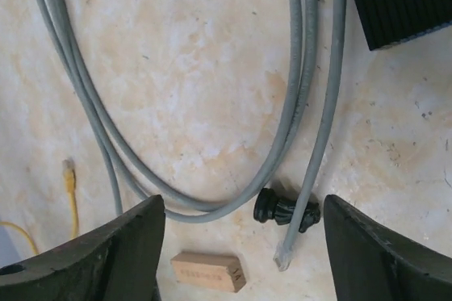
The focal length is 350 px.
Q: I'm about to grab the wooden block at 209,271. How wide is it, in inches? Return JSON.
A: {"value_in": 1.1}
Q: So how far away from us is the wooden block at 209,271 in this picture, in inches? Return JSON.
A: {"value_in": 11.5}
